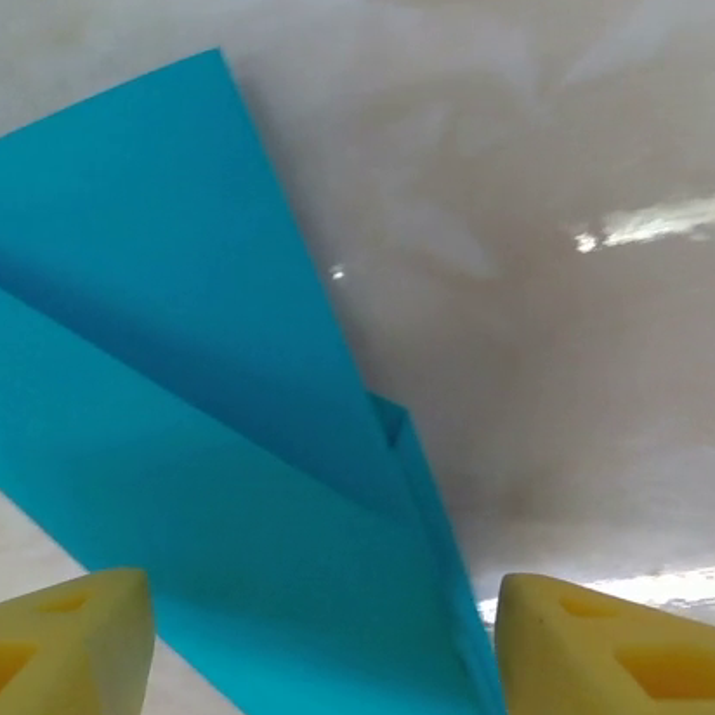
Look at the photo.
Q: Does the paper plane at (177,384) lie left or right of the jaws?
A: Easy: left.
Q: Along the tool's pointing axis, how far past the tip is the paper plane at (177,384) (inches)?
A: 0.8 in or so.
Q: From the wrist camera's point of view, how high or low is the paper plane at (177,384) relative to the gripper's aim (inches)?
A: I'd say 0.9 in up.
